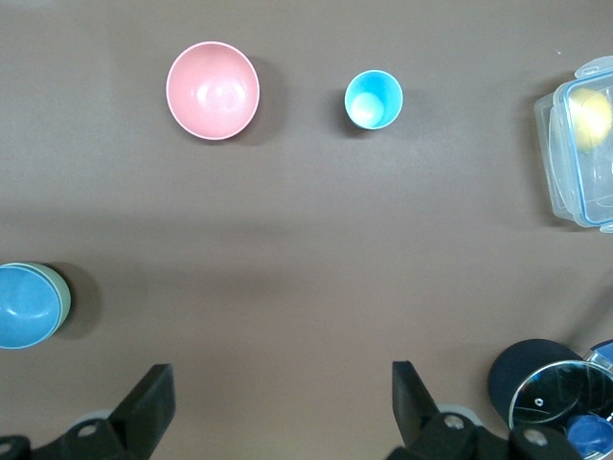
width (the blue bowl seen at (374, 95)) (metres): 0.08
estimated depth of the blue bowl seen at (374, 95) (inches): 22
